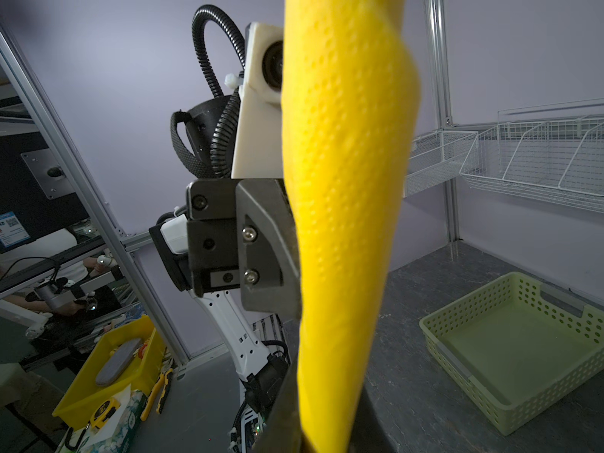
What's the distance to the point at column 147, row 26 from the camera position? Use a full sentence. From the viewpoint of this photo, the point at column 147, row 26 is 23.1 in away.
What's the distance to the point at column 168, row 286 from the camera position? Use a full sentence. From the viewpoint of this photo, the point at column 168, row 286 is 29.7 in away.
What's the distance to the point at column 104, row 149 from the camera position? Use a full sentence. From the viewpoint of this photo, the point at column 104, row 149 is 25.0 in away.
